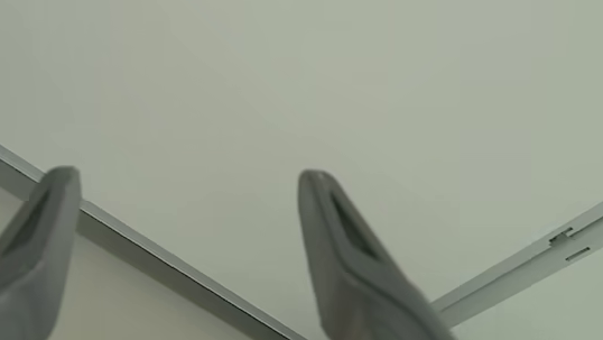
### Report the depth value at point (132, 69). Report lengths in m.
0.621 m.

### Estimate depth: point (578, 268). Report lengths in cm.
93.7 cm.

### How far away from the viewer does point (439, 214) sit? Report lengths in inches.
32.8 in.

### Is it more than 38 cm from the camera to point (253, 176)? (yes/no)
Yes.

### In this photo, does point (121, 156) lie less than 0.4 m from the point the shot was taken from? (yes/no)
No.

